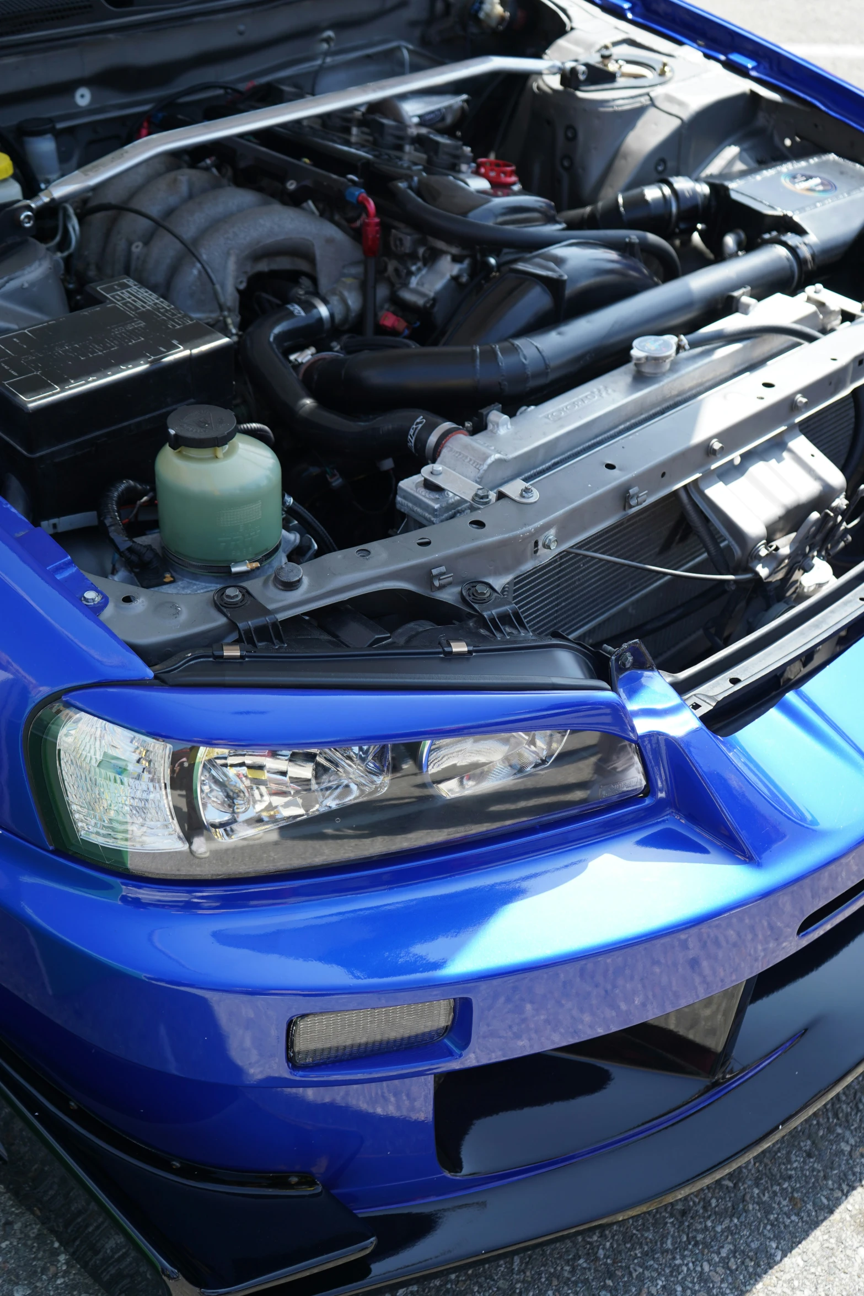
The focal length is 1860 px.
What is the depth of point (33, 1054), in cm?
169.0
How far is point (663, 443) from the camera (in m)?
1.988
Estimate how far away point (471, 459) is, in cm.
193.5
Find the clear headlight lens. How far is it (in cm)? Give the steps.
Position in the image: (305, 796)
Endpoints: (41, 801), (647, 786)
Size in the image = √((647 − 41)² + (801 − 786)²) = 606 px
Actual size ≈ 53.0 cm
Depth = focal length × actual size / size in the image = 1860 × 53.0 / 606 = 162.7 cm
